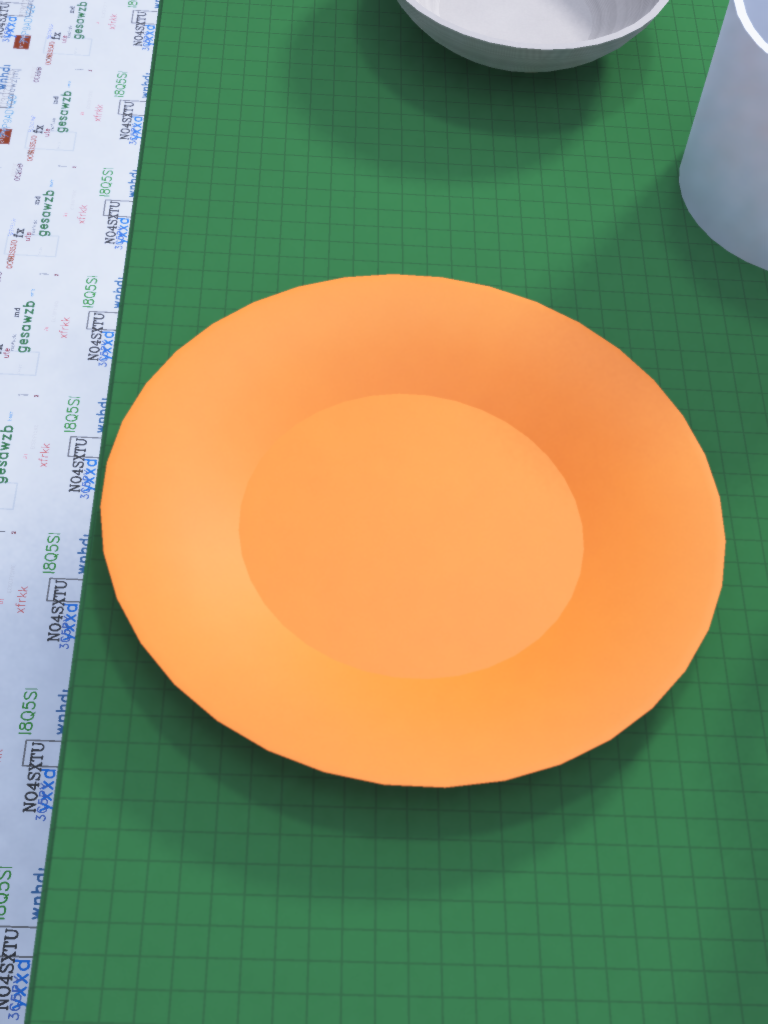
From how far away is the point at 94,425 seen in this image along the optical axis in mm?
1542

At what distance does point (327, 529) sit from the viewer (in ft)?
1.580

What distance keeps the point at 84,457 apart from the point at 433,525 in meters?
1.078

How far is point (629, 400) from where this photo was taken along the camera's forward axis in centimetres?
50.6

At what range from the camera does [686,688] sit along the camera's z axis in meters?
0.463

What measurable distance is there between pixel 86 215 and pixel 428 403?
1.271m

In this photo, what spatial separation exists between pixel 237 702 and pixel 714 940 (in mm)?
142

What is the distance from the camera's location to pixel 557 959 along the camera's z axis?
41.3cm

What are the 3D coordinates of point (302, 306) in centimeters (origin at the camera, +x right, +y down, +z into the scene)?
(-2.7, -6.7, 51.7)

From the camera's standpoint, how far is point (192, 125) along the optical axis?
1.928 feet

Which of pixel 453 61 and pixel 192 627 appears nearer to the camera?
pixel 192 627

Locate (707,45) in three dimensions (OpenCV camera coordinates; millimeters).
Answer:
(130, -188, 637)

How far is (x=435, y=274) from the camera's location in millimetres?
552

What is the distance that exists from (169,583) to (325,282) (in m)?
0.125

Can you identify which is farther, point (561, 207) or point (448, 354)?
point (561, 207)

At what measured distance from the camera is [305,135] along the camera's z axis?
58.9cm

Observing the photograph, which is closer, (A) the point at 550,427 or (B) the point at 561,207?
(A) the point at 550,427

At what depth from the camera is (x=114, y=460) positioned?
47.4 centimetres

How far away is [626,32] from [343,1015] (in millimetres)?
370

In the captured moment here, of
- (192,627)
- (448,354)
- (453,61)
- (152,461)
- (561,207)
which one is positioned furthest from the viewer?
(453,61)

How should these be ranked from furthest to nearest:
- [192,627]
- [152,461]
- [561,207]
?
1. [561,207]
2. [152,461]
3. [192,627]

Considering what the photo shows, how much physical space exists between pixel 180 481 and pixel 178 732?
8.0 cm

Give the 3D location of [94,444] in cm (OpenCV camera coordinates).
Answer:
(-28.0, -6.5, 152.8)
